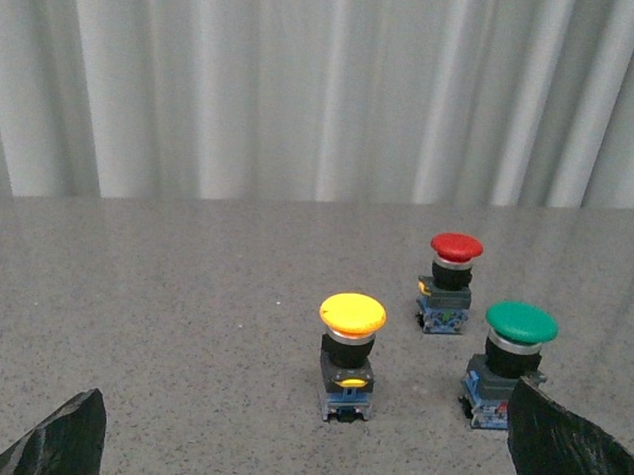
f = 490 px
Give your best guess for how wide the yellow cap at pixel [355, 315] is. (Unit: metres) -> 0.038
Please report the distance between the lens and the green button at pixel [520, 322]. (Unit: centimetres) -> 27.0
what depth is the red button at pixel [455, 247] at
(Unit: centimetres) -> 36.4
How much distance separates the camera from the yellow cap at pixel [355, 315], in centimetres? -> 28.2
